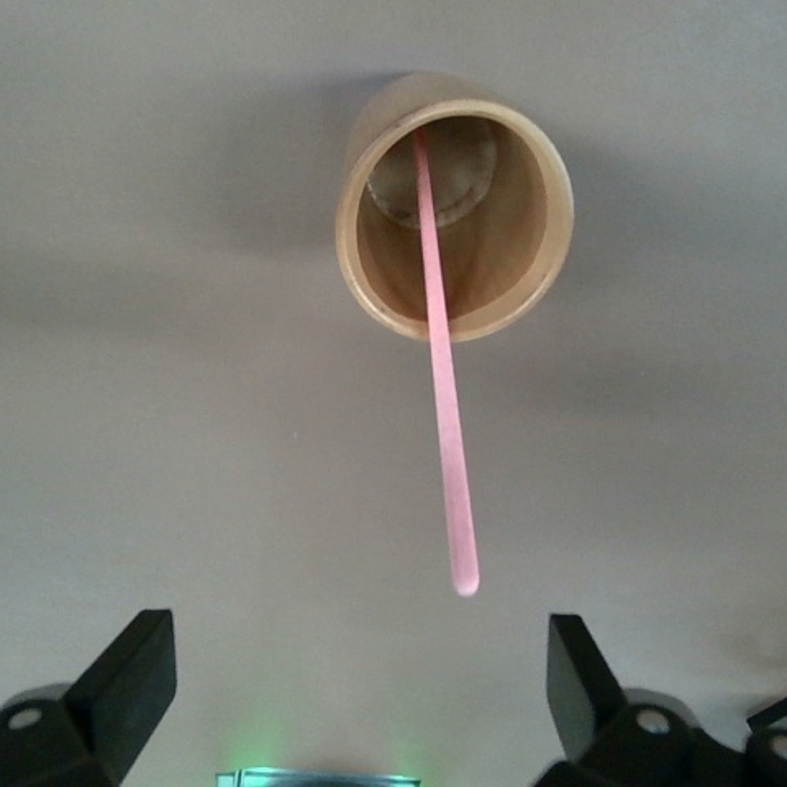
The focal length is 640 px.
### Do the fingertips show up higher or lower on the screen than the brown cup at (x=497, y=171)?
lower

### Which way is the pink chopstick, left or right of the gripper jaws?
right

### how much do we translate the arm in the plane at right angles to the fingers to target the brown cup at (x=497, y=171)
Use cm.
5.6 centimetres right and 15.2 centimetres up

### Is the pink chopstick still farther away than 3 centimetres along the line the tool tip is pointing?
yes

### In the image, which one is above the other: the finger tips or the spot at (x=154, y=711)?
the finger tips

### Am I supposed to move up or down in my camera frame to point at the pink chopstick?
up

